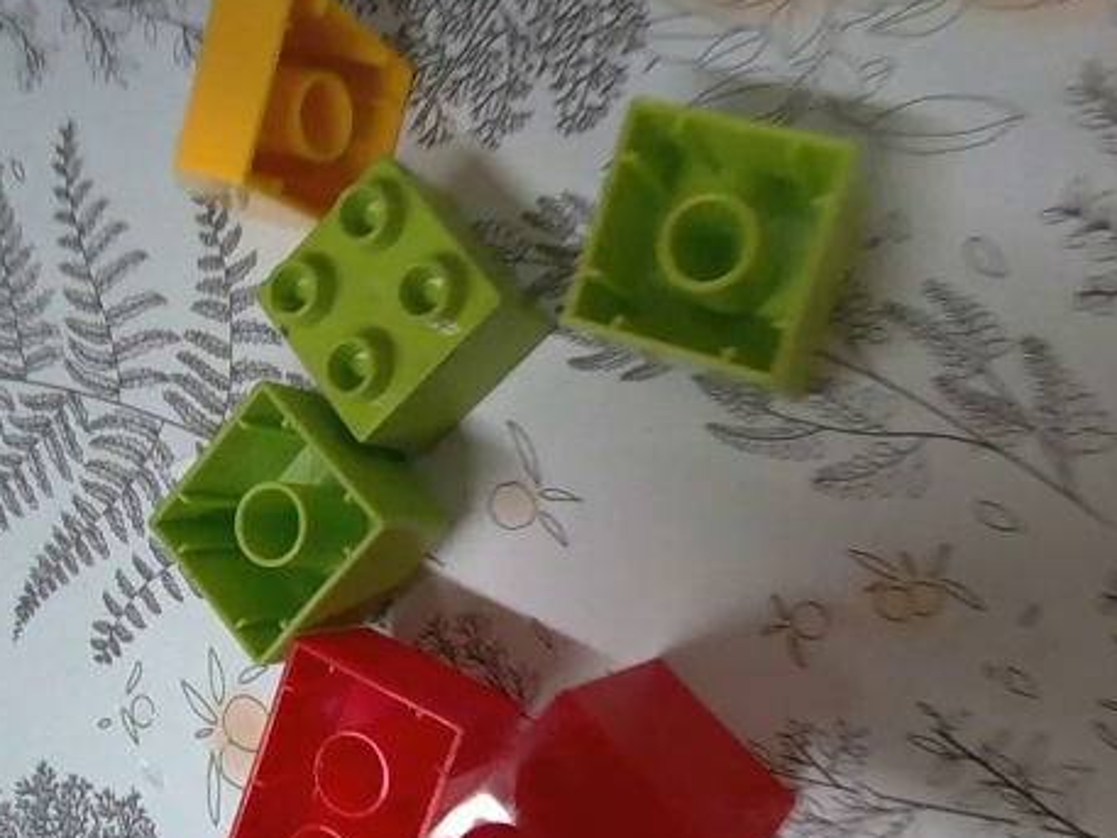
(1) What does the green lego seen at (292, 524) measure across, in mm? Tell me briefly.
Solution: 35 millimeters or so.
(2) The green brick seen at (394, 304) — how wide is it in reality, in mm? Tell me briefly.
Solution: I'd estimate 31 millimeters.
